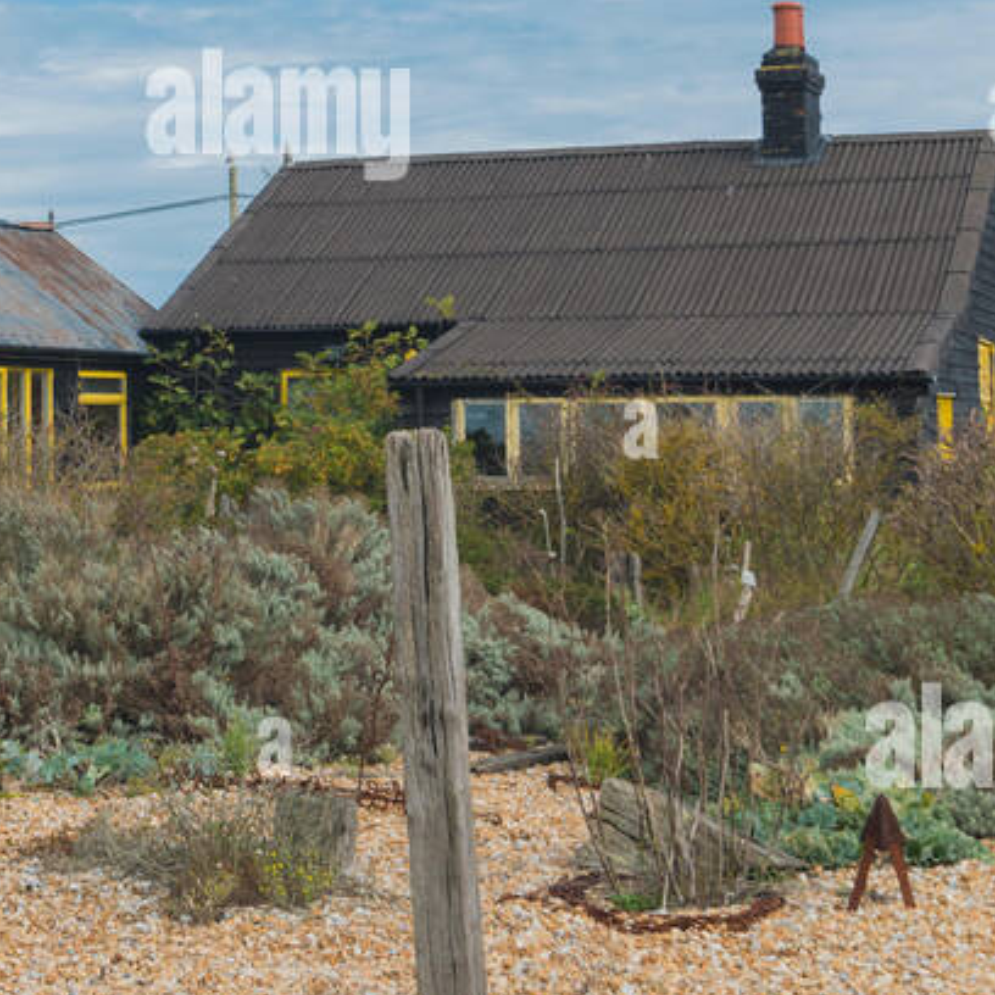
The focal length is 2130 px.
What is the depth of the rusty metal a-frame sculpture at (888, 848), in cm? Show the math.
Endpoints: (884, 793), (850, 913)
Physical span ≈ 42.5 cm
Apparent span = √((884 − 850)² + (913 − 793)²) = 125 px
Distance = focal length × physical span / apparent span = 2130 × 42.5 / 125 = 724.2 cm
